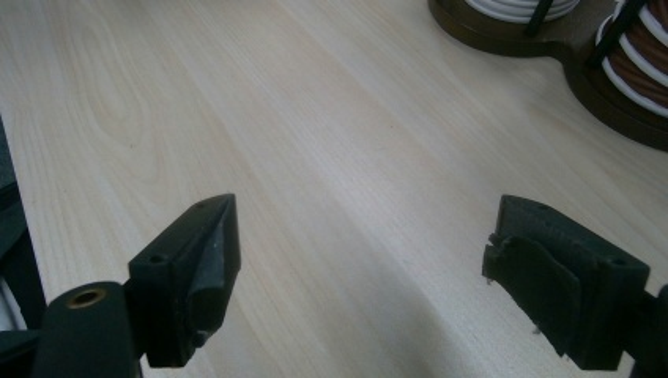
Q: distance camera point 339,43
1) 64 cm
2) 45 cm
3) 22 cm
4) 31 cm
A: 3
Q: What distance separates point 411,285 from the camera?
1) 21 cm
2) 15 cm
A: 2
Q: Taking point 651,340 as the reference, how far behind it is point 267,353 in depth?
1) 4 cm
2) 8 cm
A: 2
